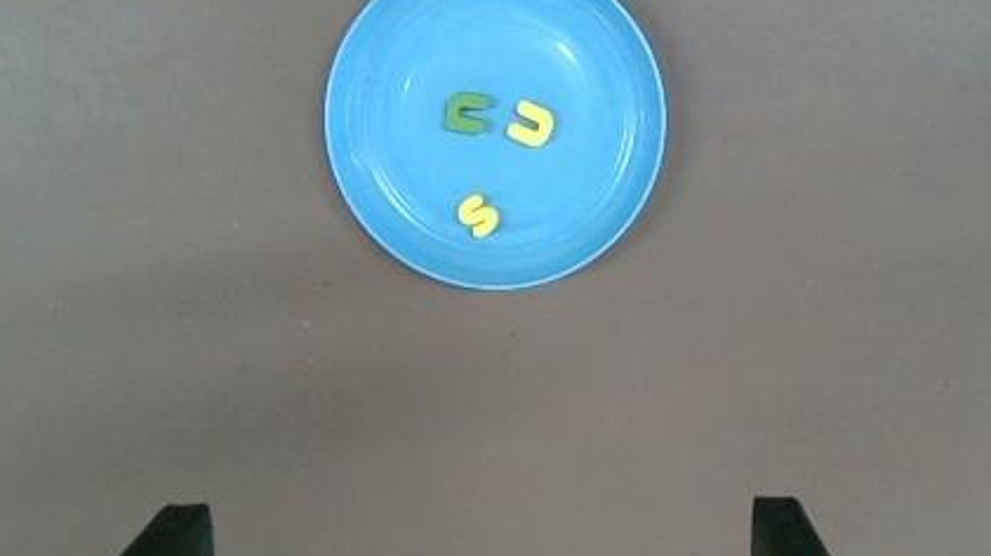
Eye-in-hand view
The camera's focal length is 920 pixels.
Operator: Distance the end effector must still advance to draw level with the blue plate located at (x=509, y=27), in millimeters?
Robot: 388 millimeters
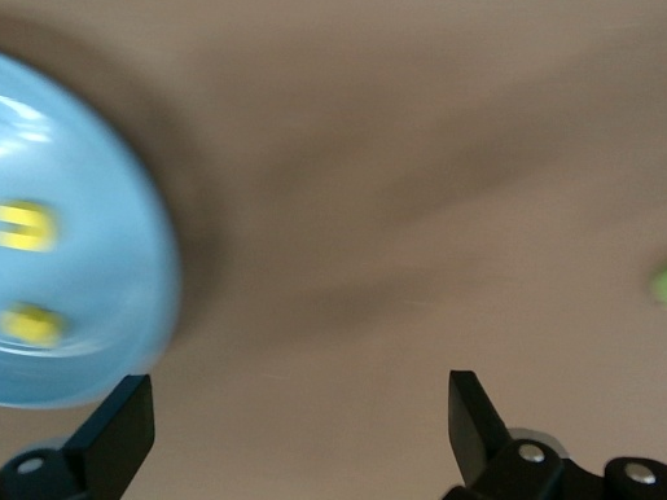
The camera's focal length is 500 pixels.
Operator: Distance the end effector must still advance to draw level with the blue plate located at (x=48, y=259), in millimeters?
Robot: 94 millimeters
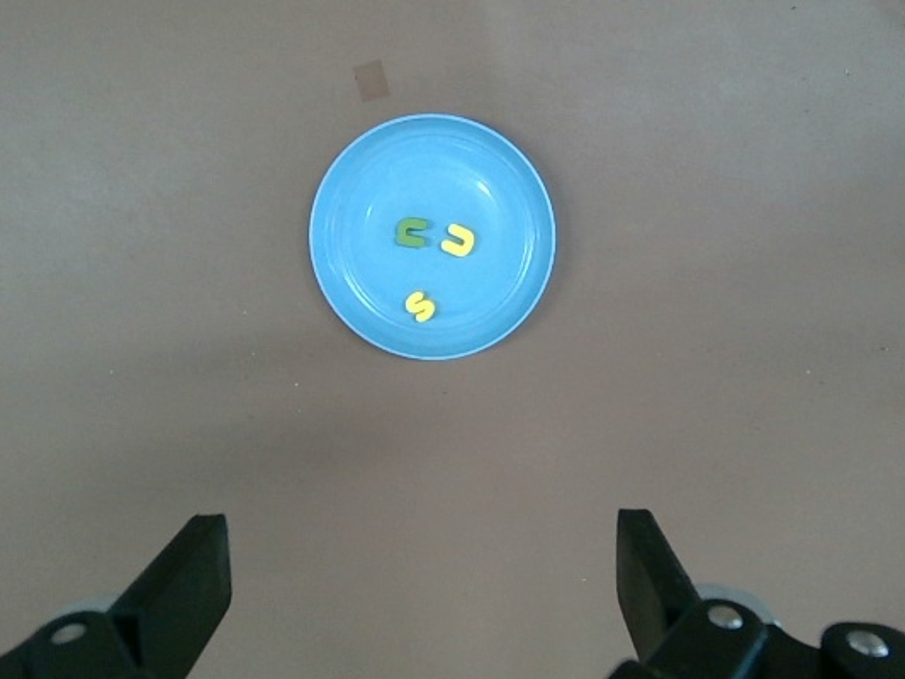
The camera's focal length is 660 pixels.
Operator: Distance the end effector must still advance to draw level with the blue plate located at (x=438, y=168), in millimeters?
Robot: 388 millimeters
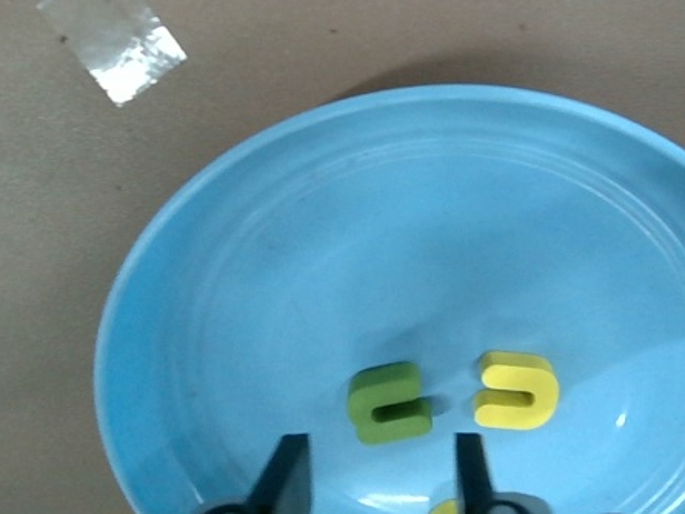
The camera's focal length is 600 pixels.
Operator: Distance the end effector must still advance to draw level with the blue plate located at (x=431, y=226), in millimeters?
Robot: 6 millimeters
